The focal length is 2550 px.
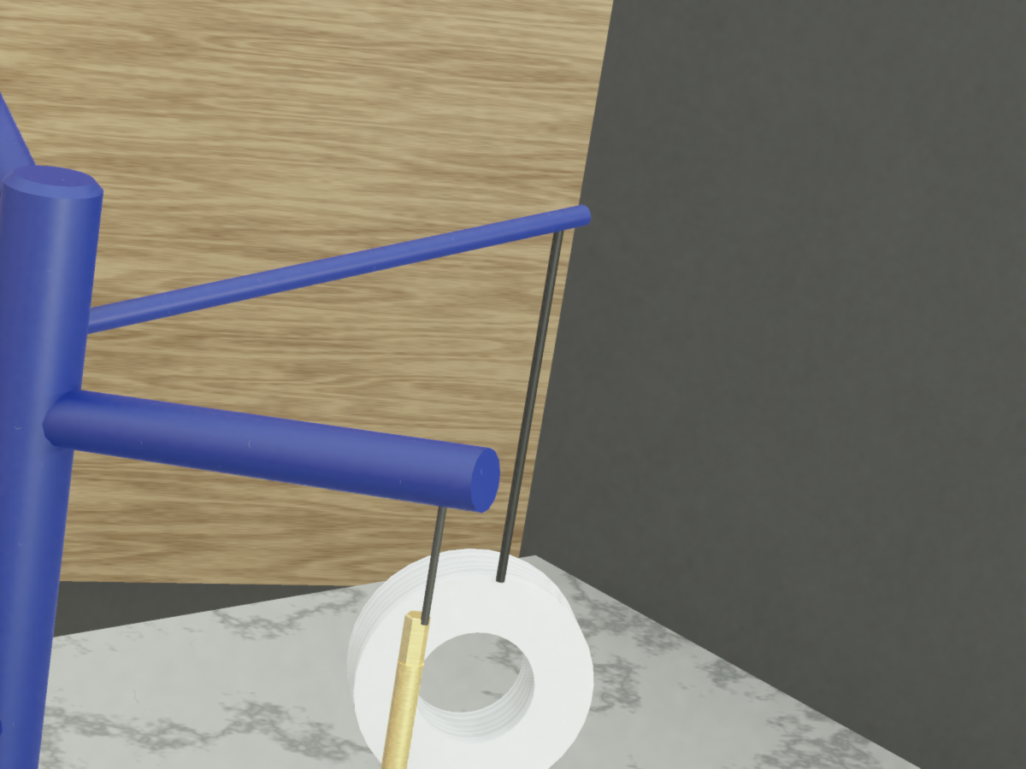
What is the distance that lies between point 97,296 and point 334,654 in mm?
1620

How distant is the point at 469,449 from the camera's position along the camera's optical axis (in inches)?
19.00

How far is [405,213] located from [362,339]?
0.15 metres

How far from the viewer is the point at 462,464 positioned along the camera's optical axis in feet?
1.58

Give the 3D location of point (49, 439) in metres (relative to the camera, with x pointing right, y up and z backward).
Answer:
(-0.095, -0.011, -0.522)

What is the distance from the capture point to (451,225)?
111.99 inches

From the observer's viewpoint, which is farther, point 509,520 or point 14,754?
point 509,520

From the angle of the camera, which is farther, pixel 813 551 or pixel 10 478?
pixel 813 551

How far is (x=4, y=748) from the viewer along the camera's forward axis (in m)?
0.54

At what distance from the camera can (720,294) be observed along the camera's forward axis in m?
1.22

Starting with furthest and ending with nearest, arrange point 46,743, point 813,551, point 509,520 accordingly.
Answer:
point 813,551 → point 46,743 → point 509,520

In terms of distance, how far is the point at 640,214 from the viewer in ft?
4.12

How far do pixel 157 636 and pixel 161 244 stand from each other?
1.62m

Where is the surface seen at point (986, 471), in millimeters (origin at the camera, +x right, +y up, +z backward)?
(207, -38, -1112)

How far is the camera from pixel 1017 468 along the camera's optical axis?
110.0 centimetres

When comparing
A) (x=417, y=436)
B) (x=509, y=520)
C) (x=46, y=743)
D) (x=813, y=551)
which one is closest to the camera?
(x=509, y=520)

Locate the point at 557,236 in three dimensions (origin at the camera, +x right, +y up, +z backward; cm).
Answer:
(1.1, 3.7, -63.1)

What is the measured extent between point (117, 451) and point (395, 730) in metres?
0.08

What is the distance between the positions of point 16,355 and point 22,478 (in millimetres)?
27

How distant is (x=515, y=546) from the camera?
3007 mm

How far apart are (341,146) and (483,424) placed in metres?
0.38

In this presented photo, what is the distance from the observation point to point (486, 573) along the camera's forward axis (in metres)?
0.66

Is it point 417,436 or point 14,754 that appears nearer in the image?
point 14,754
